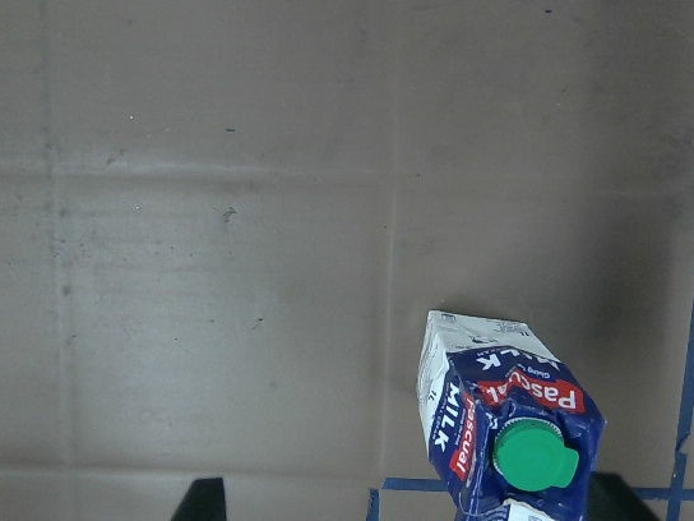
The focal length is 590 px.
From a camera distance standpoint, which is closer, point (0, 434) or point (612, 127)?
point (612, 127)

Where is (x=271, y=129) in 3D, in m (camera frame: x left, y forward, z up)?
(0.055, 0.434, 0.095)

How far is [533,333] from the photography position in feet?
1.359

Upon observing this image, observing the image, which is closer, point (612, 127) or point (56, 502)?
point (612, 127)

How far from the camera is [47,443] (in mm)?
475

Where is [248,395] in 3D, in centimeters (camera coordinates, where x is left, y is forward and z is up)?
(7.7, 46.1, -10.5)

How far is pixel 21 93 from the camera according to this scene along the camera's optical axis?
43.8cm

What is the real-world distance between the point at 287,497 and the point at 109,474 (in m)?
0.145

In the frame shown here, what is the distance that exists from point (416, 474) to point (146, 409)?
220 mm

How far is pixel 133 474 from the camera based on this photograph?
474 millimetres

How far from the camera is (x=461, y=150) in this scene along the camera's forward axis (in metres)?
0.430

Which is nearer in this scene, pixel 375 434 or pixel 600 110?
pixel 600 110

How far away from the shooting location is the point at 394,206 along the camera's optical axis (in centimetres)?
43.8

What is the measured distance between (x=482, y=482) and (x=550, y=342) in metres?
0.207

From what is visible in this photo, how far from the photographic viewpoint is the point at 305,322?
0.452 metres

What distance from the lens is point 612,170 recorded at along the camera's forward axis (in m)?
0.427

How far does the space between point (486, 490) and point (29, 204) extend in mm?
382

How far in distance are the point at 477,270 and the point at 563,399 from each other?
0.172m

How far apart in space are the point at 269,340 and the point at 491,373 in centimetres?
20.5

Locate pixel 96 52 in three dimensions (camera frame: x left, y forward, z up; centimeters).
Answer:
(18.0, 43.2, 14.9)

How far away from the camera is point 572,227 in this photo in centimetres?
43.3
